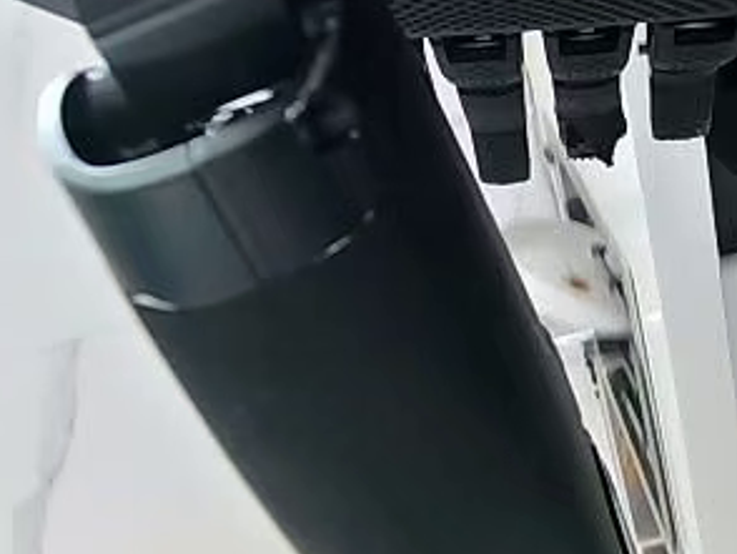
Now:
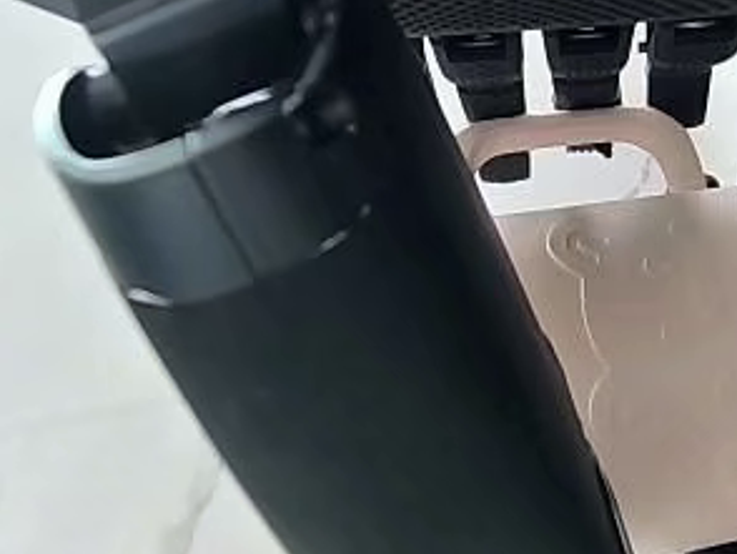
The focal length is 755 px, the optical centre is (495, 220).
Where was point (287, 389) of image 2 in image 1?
on the gripper
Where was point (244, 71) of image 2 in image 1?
on the gripper
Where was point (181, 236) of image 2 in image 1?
on the gripper
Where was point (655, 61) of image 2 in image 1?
on the gripper
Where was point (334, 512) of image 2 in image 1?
on the gripper
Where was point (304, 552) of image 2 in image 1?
on the gripper
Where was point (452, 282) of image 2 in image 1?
on the gripper
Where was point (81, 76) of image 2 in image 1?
on the gripper
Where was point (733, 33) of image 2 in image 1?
on the gripper
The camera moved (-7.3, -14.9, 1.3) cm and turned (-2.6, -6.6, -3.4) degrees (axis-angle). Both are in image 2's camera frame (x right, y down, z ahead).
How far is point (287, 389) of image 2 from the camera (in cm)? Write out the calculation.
Same point in image 1: it moves with the camera, so can't triangulate
Estimated depth ≈ 7.4 cm
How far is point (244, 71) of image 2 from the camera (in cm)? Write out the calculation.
Same point in image 1: it moves with the camera, so can't triangulate
Estimated depth ≈ 6.7 cm
